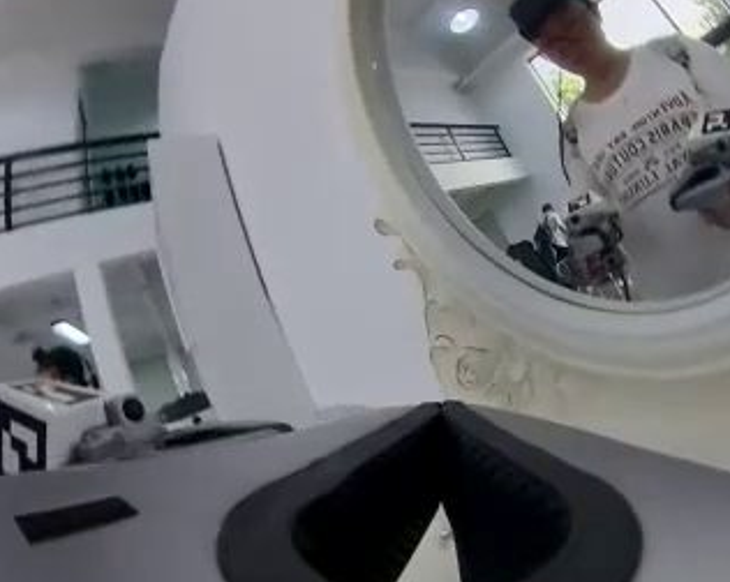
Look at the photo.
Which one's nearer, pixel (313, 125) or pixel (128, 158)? pixel (313, 125)
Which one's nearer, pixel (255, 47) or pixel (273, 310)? pixel (255, 47)
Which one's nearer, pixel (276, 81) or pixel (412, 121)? pixel (412, 121)
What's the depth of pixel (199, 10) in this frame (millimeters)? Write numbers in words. one thousand one hundred seventy-six millimetres
